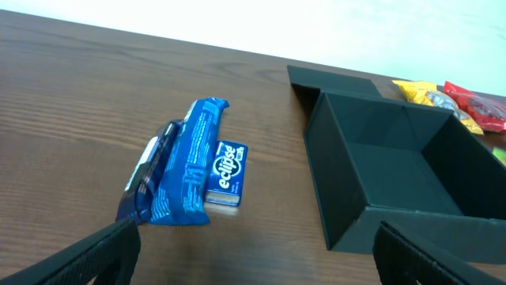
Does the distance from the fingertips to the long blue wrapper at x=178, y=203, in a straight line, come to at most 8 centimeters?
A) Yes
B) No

B

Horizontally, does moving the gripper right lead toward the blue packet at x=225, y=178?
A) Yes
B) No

B

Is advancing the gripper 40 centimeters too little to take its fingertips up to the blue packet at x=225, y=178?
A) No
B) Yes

A

